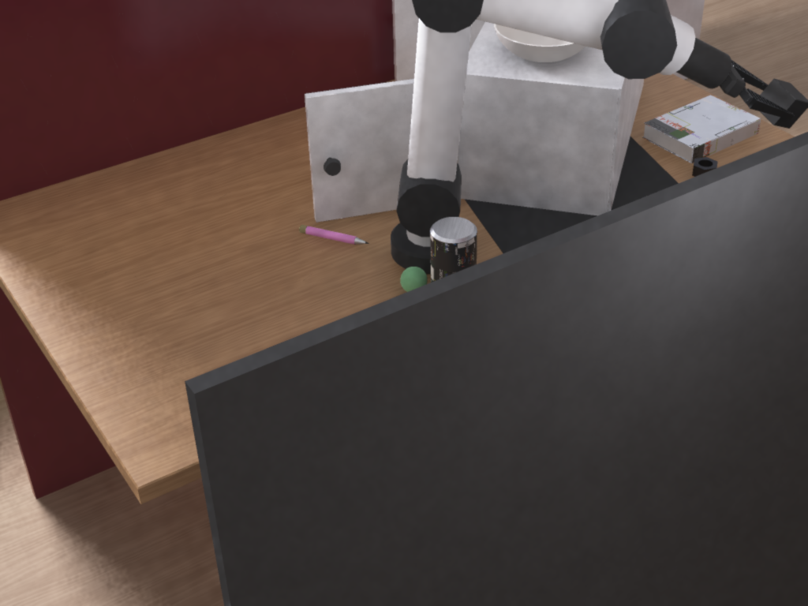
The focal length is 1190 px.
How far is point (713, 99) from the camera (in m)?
2.16
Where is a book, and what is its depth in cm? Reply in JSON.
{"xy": [701, 129], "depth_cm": 207.2}
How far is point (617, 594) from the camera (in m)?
1.61
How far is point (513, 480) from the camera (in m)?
1.34
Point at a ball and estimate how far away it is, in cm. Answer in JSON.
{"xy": [413, 278], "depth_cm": 172.5}
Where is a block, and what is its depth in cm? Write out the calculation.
Location: (785, 101)
Edge pixels: (765, 88), (797, 119)
Apparent span = sqrt((797 - 765)^2 + (119 - 88)^2) = 45 px
Real span ≈ 6.2 cm
Depth = focal length * real span / apparent span = 1190 * 6.2 / 45 = 164.0 cm
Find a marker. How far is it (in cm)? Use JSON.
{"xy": [331, 235], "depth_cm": 186.4}
